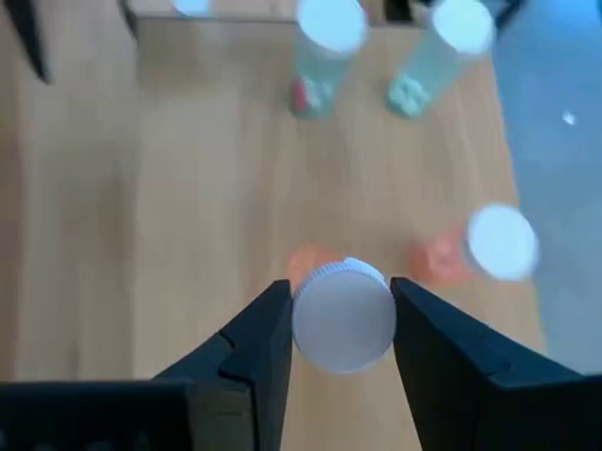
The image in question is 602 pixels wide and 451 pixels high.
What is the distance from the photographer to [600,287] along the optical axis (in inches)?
53.48

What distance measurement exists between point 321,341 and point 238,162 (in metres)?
0.123

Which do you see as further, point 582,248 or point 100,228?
point 582,248

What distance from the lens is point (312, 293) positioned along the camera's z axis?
0.315 ft

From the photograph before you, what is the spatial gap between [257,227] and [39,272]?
0.705 ft

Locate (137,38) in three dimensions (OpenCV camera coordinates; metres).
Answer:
(-0.082, -0.094, 0.203)

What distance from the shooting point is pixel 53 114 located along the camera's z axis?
1.096ft

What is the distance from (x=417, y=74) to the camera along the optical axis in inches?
7.80

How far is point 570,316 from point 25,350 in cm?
151.3

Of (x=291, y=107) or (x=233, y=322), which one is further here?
(x=291, y=107)

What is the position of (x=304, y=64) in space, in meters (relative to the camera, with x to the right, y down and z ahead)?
(0.001, -0.070, 0.177)

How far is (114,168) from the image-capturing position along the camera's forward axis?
0.333m

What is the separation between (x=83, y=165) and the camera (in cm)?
32.9

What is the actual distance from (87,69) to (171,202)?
0.769 ft

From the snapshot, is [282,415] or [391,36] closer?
[282,415]

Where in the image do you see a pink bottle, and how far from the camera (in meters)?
[344,318], 0.096 meters

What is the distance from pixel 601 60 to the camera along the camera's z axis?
1559 mm

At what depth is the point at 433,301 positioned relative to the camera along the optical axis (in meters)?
0.089
